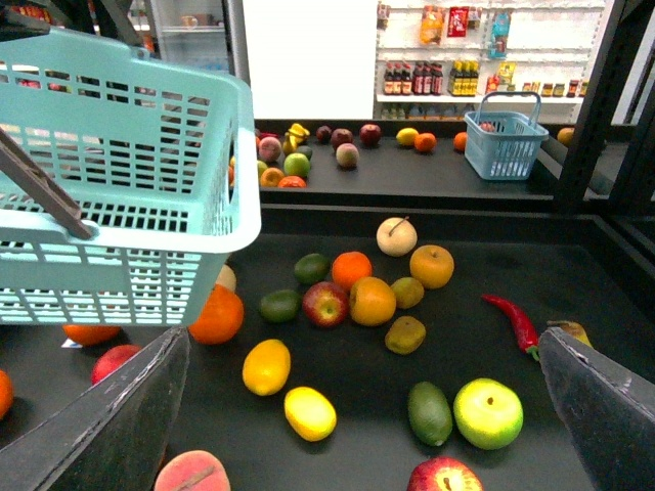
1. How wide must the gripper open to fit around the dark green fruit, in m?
0.057 m or so.
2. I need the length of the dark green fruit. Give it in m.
I'd put the dark green fruit at 0.080 m.
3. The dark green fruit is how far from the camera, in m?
Roughly 0.524 m from the viewpoint.
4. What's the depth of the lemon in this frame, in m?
It's roughly 0.530 m from the lens.
